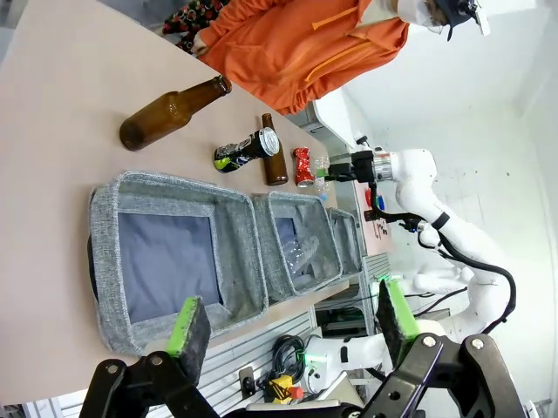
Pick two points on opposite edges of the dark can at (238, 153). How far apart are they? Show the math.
True size ≈ 13.8 cm
Edges: (214, 165), (276, 137)
Apparent size = √((276 - 214)² + (165 - 137)²) = 68 px
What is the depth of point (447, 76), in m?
2.414
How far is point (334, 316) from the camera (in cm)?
255.1
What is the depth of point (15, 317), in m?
0.242
